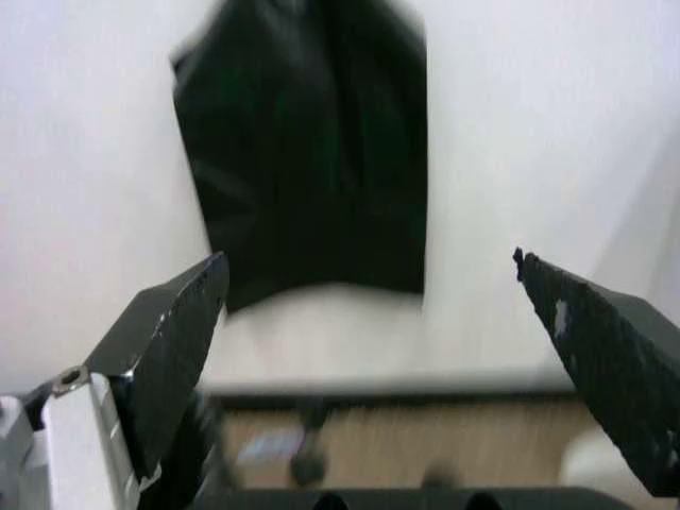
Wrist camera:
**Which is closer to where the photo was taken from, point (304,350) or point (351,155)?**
Going with point (351,155).

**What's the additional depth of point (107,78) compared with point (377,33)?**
About 7.2 centimeters.

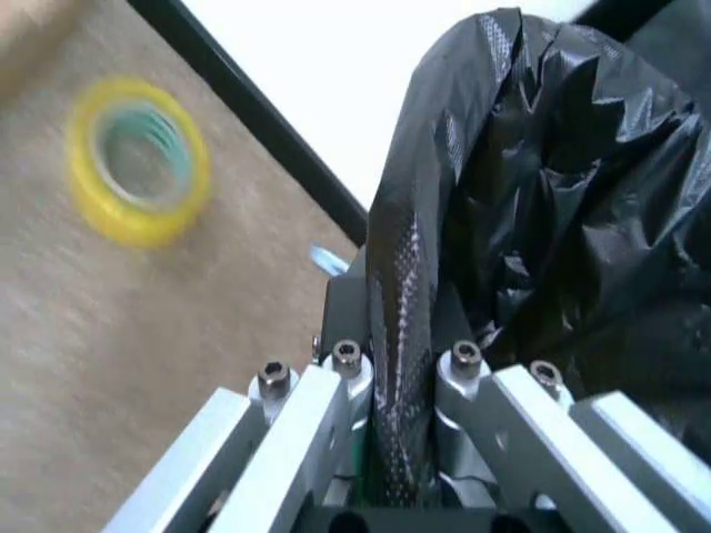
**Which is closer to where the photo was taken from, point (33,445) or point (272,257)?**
Going with point (33,445).

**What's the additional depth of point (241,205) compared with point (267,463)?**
About 38.4 centimeters.

